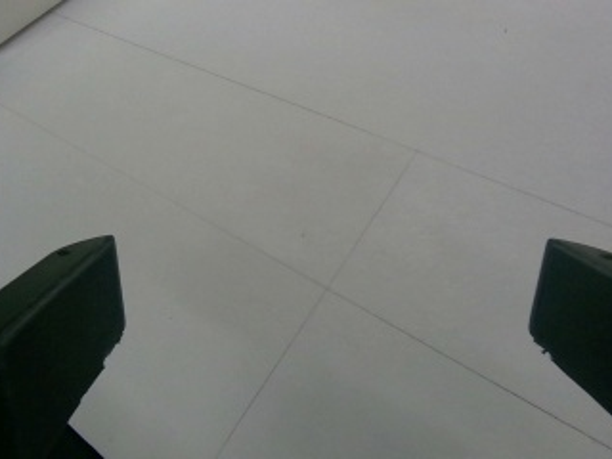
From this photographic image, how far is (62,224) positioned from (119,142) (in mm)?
62

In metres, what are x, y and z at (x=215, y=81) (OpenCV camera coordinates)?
(-0.060, -0.098, 0.272)

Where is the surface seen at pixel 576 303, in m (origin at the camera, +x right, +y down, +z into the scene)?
(0.050, 0.014, 0.079)

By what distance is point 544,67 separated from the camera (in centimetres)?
24.9

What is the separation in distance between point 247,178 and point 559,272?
6.75 inches

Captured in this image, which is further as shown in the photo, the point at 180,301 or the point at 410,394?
the point at 180,301

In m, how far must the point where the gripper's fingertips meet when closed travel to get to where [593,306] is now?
0.06

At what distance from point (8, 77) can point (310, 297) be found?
0.29m

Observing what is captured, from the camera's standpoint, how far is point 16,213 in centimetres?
23.2

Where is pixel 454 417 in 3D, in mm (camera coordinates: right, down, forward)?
(56, 72, 161)

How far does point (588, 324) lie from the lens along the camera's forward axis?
7.7cm

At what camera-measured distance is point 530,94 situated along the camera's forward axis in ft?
0.79

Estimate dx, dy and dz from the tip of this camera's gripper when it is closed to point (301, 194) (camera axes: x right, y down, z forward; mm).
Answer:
(-6, -25, 107)

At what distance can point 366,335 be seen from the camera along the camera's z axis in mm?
180

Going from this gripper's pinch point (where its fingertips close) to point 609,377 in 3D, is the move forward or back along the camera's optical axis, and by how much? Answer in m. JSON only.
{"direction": "back", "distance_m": 0.038}

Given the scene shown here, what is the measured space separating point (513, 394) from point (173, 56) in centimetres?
28.5

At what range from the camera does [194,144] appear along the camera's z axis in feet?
0.81

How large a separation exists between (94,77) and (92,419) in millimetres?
229

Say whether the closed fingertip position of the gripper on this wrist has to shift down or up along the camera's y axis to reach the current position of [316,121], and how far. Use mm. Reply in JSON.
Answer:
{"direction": "up", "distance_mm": 70}

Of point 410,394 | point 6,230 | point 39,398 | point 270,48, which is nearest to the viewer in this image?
point 39,398

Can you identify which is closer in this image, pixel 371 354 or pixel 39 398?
pixel 39 398

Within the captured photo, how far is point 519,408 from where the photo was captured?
6.33 inches

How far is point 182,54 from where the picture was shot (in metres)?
0.29

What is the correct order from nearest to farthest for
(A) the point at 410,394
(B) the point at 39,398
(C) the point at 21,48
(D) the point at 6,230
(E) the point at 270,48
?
1. (B) the point at 39,398
2. (A) the point at 410,394
3. (D) the point at 6,230
4. (E) the point at 270,48
5. (C) the point at 21,48

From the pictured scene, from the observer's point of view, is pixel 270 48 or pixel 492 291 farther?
pixel 270 48

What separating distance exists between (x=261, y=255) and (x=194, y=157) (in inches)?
3.09

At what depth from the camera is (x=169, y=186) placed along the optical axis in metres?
0.23
